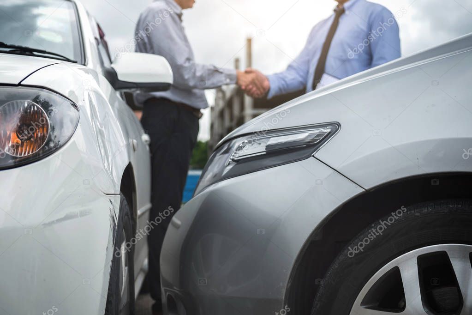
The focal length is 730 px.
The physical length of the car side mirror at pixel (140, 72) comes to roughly 0.25 m.
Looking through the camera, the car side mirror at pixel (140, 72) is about 2.60 m away.
